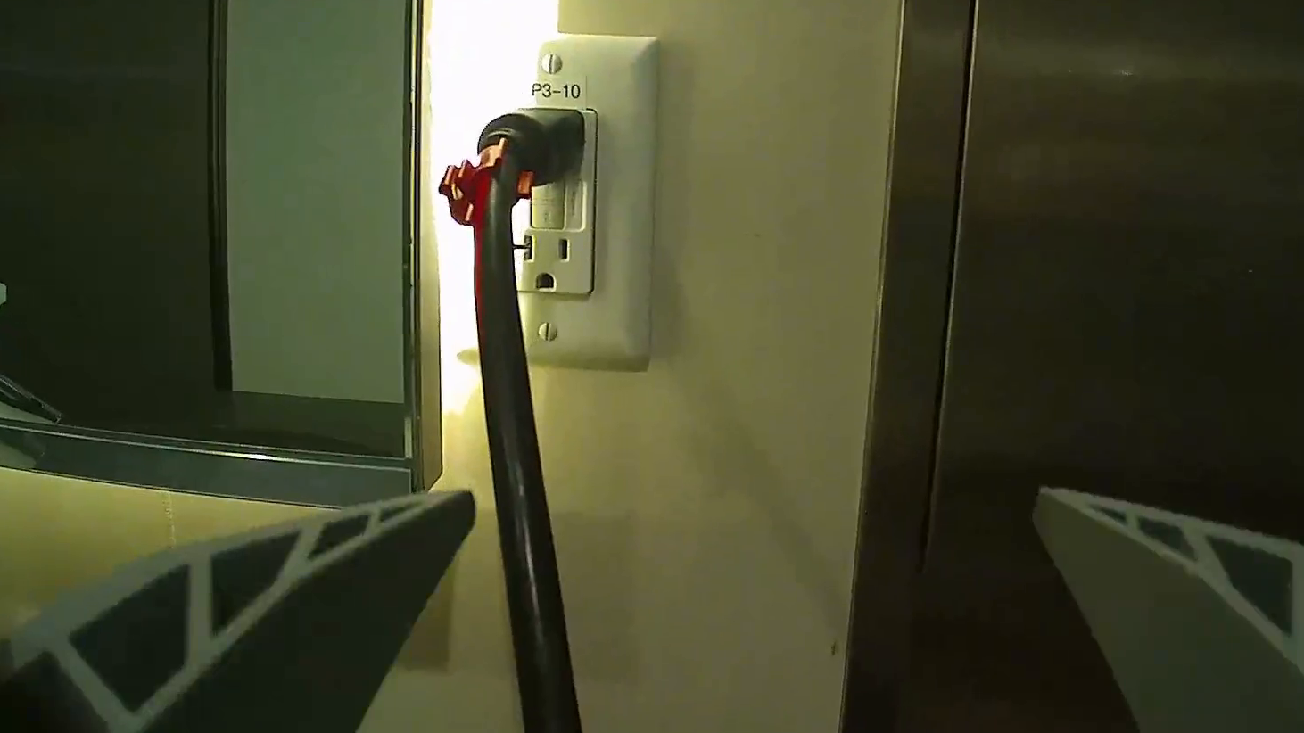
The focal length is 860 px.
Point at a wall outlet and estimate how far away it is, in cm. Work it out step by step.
Position in the image: (583, 274)
Edge pixels: (582, 366), (592, 35)
Span in the image = √((592 − 582)² + (366 − 35)²) = 331 px
True span ≈ 12.0 cm
Depth = focal length × true span / span in the image = 860 × 12.0 / 331 = 31.2 cm
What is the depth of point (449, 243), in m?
0.31
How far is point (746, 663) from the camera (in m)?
0.35
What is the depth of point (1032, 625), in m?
0.35
